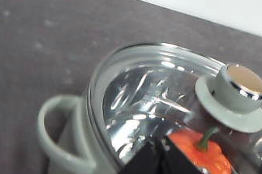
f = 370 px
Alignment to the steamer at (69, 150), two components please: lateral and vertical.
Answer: left by 70 millimeters, then down by 85 millimeters
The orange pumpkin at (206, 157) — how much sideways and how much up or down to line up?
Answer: right by 45 millimeters, then down by 127 millimeters
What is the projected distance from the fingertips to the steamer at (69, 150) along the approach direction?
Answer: ~134 millimeters
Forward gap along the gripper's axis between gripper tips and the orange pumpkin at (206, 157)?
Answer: ~188 millimeters
